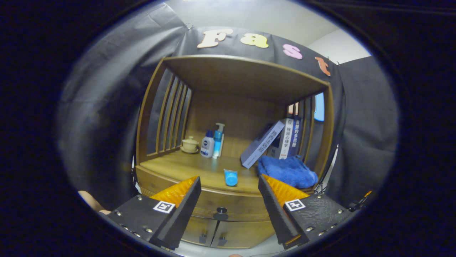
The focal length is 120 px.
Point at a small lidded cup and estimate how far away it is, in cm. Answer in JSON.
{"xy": [190, 145], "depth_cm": 52.5}
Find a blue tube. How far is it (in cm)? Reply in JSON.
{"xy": [230, 177], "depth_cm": 27.5}
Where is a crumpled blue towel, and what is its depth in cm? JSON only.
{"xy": [289, 171], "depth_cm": 28.9}
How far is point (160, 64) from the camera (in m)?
0.268
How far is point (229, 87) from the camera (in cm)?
49.6
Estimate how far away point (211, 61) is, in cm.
28.5
